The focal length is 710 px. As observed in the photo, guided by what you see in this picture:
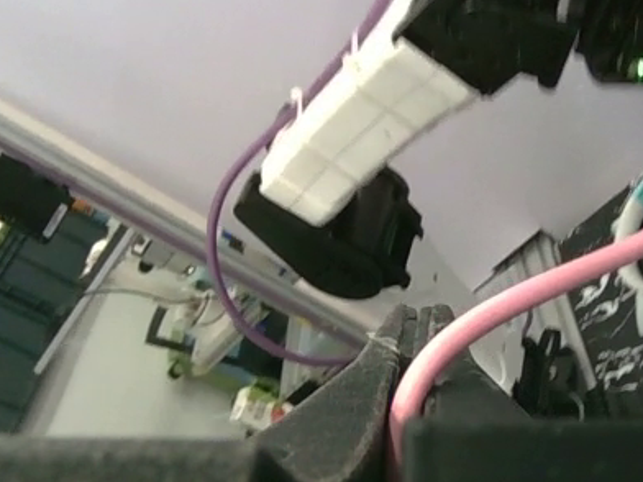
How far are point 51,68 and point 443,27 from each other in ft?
2.173

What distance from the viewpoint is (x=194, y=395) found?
297.9 centimetres

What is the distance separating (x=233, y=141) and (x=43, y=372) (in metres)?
2.066

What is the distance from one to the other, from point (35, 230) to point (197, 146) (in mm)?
281

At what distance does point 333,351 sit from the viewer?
1.268 m

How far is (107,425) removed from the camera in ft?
8.864

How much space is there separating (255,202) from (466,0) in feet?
0.726

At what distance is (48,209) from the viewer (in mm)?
1015

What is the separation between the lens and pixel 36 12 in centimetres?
83.3

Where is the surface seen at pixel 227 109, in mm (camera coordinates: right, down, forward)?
(-108, -158, 882)

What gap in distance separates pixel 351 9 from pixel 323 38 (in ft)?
0.156

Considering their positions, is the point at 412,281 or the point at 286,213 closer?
the point at 286,213

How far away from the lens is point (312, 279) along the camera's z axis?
51.9 centimetres

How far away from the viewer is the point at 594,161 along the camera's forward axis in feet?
2.873

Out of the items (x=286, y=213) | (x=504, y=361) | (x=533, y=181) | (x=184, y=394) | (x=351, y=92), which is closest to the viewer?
(x=351, y=92)

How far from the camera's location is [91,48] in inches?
33.49

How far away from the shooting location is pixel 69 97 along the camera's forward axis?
2.931 feet

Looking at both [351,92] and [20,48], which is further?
[20,48]

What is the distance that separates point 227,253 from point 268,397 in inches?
14.51

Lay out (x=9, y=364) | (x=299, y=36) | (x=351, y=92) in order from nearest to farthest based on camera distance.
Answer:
(x=351, y=92)
(x=299, y=36)
(x=9, y=364)

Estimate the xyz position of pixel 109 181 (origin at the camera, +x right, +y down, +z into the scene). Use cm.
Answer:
(-25.3, -7.4, 93.1)

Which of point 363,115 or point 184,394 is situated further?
point 184,394

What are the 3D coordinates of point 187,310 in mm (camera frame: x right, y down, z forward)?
(-293, 158, 1703)
